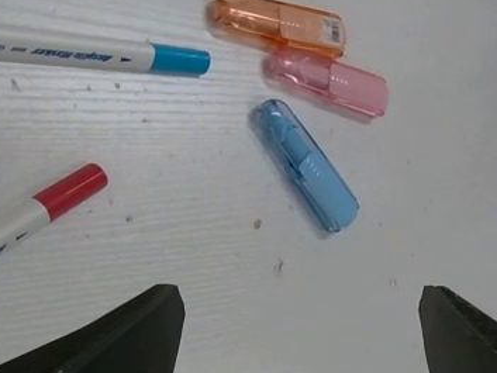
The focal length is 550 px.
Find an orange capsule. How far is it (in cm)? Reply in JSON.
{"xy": [278, 21], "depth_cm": 30.1}
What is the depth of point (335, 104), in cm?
33.9
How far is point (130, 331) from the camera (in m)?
0.11
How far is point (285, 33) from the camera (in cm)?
30.4
